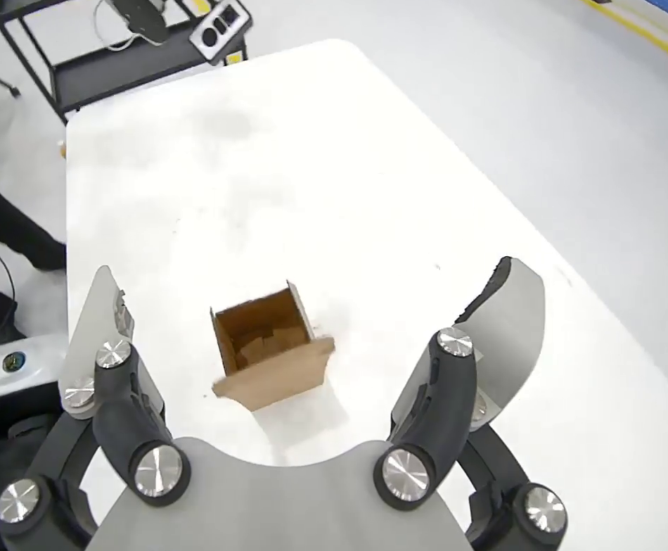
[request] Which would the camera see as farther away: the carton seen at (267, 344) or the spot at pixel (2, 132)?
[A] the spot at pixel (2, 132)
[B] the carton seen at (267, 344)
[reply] A
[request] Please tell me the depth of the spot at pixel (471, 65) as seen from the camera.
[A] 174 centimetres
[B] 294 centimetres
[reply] A
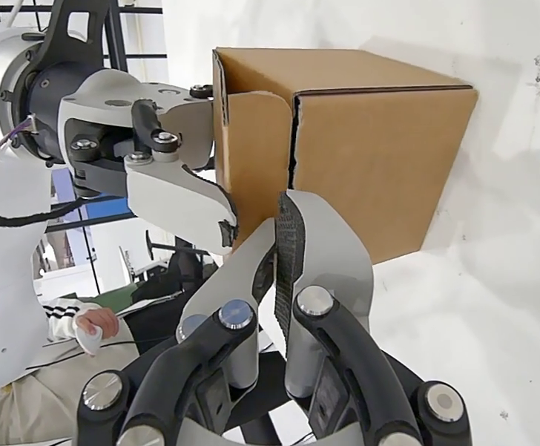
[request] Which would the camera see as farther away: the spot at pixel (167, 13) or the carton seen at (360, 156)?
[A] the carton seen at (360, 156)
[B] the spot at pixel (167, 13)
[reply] B
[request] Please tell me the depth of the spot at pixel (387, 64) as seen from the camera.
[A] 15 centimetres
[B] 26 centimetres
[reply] A
